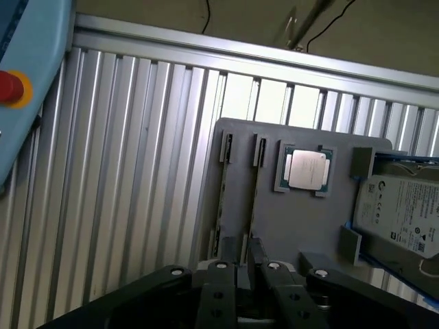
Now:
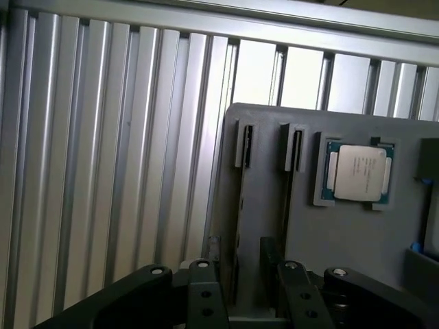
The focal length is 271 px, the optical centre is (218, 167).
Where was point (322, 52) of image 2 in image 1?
[285, 83]
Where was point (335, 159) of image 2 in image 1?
[289, 159]
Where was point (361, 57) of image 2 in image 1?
[313, 88]
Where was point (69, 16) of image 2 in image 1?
[109, 53]
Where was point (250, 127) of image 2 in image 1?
[230, 135]
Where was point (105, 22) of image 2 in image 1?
[133, 58]
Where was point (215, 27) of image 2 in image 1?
[211, 63]
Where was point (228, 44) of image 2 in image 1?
[219, 75]
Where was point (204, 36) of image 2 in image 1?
[203, 69]
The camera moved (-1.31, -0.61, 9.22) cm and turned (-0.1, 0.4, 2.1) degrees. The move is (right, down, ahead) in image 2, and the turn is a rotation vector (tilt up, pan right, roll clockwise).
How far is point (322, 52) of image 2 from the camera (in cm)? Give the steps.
In image 1: (285, 83)
Lens distortion: small
With the camera's turn undone = (285, 83) rotated by (0.1, -0.4, -2.1) degrees = (280, 80)
Shift in x = 280 − 322 = -42 px
Pixels from centre = 280 − 218 = 62 px
Depth = (focal length × move right − pixels from centre × move ahead) ÷ shift = (271 × (-1.31) − 62 × 9.22) ÷ (-42) = (-355.01 − 571.64) ÷ (-42) = -926.65 ÷ (-42) = 22.1 cm
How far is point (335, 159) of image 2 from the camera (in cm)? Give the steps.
In image 1: (289, 159)
Lens distortion: small
With the camera's turn undone = (289, 159) rotated by (0.1, -0.4, -2.1) degrees = (287, 156)
Shift in x = 287 − 335 = -48 px
Pixels from centre = 287 − 218 = 69 px
Depth = (focal length × move right − pixels from centre × move ahead) ÷ shift = (271 × (-1.31) − 69 × 9.22) ÷ (-48) = (-355.01 − 636.18) ÷ (-48) = -991.19 ÷ (-48) = 20.6 cm
